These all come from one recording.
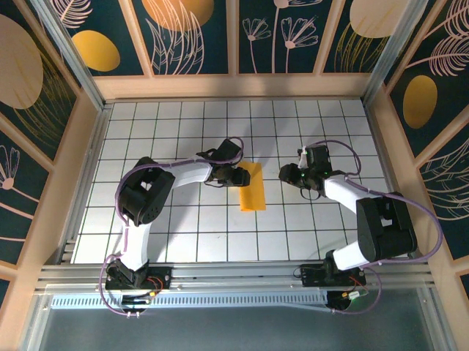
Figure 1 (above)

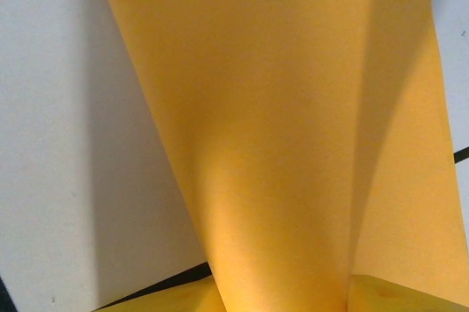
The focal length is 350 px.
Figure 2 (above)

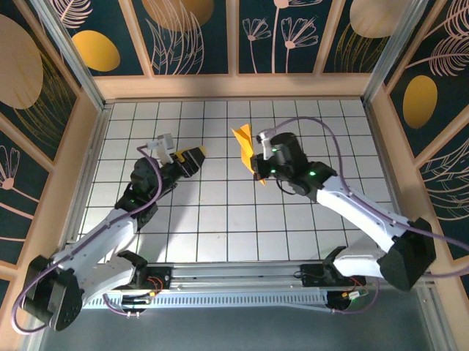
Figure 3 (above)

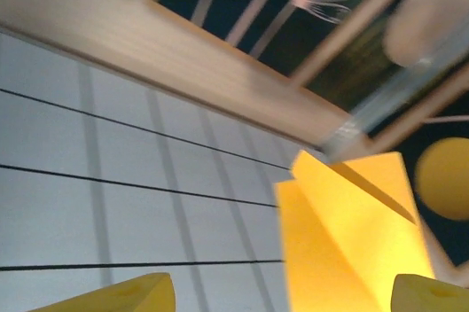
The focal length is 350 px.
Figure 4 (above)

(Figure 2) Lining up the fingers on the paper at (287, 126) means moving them 1 millimetre right and 40 millimetres up.
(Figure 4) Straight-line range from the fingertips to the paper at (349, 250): 142 millimetres.
